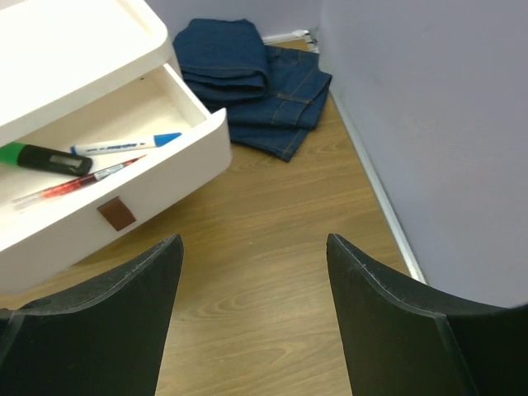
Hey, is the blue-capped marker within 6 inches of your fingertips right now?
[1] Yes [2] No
2
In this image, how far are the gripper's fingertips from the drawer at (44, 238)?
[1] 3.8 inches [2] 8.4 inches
2
